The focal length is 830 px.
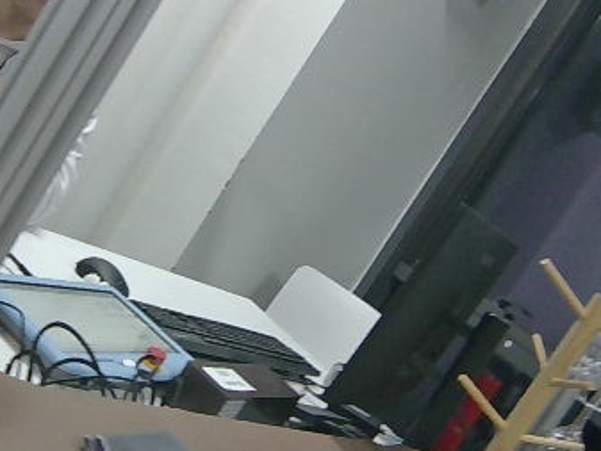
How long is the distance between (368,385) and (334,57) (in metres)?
1.61

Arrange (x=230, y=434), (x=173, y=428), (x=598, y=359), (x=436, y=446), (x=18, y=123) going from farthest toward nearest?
(x=436, y=446), (x=598, y=359), (x=230, y=434), (x=173, y=428), (x=18, y=123)

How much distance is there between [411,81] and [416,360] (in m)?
1.79

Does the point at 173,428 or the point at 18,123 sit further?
the point at 173,428

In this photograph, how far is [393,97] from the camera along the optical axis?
2.92 m

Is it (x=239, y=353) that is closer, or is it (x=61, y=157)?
(x=61, y=157)

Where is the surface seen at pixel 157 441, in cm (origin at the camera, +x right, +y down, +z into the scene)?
(-12.8, 19.3, 74.6)

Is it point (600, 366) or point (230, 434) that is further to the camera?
point (600, 366)

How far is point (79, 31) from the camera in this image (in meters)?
0.55

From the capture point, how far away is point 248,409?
1.17 m

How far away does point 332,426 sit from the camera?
1.33 metres

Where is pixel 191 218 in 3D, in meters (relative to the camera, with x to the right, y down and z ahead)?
(-0.349, -0.023, 2.646)

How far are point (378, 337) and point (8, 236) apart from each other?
24.95 inches

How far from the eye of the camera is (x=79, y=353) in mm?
1020

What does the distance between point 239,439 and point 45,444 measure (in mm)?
291

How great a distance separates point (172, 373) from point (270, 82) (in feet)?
5.26

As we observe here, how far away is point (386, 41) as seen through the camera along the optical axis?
2737 mm

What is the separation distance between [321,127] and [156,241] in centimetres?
66.4

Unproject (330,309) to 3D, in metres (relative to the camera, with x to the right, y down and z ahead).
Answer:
(0.093, 0.263, 2.651)

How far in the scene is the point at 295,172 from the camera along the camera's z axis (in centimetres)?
277.9

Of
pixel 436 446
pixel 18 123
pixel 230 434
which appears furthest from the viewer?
pixel 436 446

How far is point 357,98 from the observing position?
279.2cm

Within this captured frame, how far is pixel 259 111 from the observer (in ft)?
8.52
